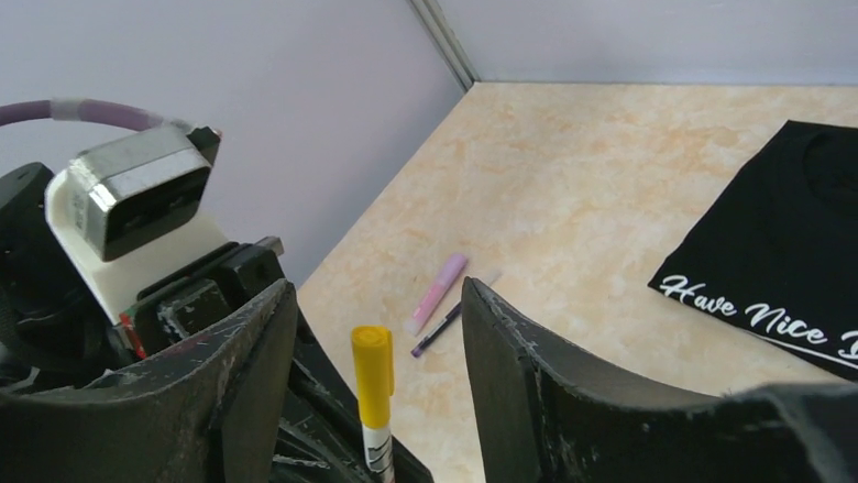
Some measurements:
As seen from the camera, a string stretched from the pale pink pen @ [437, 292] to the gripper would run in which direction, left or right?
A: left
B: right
A
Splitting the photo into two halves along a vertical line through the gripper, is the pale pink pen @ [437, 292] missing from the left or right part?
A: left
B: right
A
